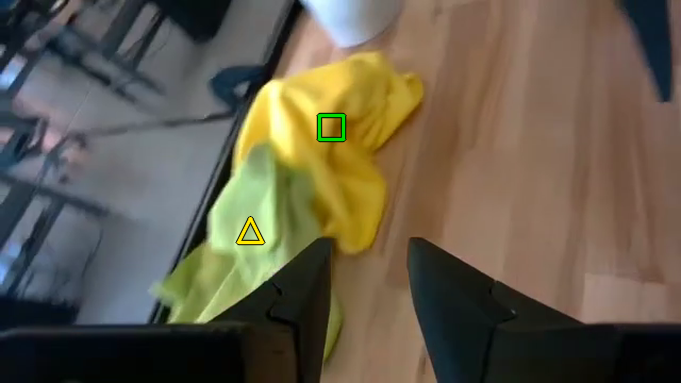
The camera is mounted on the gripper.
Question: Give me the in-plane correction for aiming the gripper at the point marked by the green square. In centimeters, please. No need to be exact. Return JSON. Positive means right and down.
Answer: {"right_cm": -2, "down_cm": -1}

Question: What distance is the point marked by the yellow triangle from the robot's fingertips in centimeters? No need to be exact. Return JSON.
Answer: {"answer_cm": 20}

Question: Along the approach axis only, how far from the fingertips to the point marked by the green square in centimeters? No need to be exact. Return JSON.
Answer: {"answer_cm": 20}

